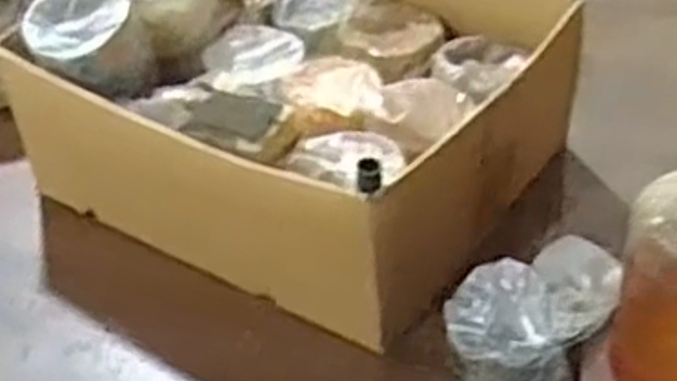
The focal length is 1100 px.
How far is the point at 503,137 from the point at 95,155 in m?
0.272

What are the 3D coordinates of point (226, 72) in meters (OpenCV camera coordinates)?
(-0.076, -0.080, 0.744)

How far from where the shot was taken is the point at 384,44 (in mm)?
751

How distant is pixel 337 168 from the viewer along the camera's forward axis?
2.049ft

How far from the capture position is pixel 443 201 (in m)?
0.631

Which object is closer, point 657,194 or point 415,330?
point 657,194

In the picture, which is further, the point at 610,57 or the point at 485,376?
the point at 610,57

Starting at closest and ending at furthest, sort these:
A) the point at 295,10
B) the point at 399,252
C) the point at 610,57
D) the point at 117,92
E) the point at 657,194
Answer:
1. the point at 657,194
2. the point at 399,252
3. the point at 117,92
4. the point at 295,10
5. the point at 610,57

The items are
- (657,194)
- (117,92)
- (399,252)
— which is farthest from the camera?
(117,92)

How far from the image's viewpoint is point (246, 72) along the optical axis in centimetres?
74.1

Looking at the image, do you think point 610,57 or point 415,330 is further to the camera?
point 610,57

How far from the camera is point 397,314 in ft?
2.137

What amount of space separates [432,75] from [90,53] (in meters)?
0.223

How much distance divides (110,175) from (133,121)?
6.3 cm

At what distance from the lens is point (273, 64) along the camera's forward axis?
2.449 feet

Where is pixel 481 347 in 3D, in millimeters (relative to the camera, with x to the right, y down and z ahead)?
(72, 79, 552)

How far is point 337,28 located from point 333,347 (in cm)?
23.7

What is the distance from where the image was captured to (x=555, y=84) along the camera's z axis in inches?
27.56

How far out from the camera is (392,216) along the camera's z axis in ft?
1.943

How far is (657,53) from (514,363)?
0.431 metres

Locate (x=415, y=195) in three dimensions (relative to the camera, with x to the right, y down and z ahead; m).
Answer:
(0.042, 0.003, 0.601)

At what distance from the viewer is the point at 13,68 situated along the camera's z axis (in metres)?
0.720

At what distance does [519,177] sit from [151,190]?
0.238 m
